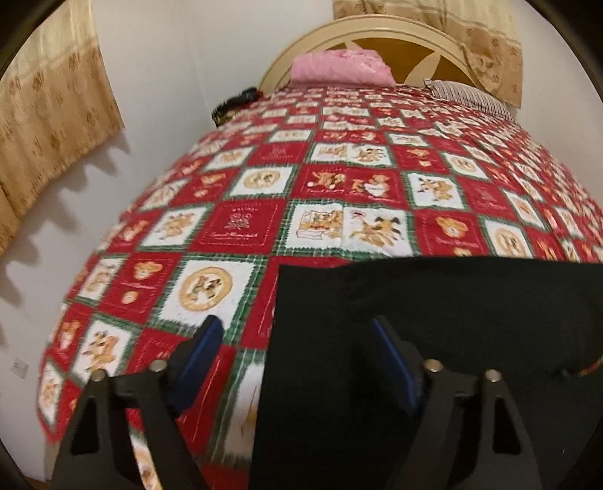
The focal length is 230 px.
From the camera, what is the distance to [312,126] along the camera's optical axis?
486mm

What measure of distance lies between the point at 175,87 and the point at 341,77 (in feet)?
3.611

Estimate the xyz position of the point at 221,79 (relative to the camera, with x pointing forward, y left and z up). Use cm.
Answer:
(131.0, 55.7, 134.9)

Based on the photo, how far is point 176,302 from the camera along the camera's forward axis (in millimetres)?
197

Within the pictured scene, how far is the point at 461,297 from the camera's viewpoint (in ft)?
0.495

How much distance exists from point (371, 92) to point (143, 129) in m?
1.245

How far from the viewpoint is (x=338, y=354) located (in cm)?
14.1

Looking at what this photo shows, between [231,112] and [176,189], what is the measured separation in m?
1.152

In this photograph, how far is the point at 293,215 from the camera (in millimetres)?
264

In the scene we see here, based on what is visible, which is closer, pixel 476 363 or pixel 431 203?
pixel 476 363

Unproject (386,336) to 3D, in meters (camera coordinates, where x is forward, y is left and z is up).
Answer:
(0.098, -0.043, -0.037)

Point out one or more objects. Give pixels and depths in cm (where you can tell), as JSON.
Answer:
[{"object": "pink pillow", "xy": [339, 68], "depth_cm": 87.6}, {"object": "black pants", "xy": [452, 302], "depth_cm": 15.0}, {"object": "bedspread", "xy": [241, 226], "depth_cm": 26.1}, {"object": "headboard", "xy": [376, 28]}]

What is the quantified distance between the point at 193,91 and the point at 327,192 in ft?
5.665

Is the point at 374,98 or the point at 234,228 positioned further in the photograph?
the point at 374,98

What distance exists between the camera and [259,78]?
1.285 m

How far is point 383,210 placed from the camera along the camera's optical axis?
251 mm

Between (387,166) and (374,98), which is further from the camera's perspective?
(374,98)

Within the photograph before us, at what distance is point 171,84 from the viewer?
1062 millimetres
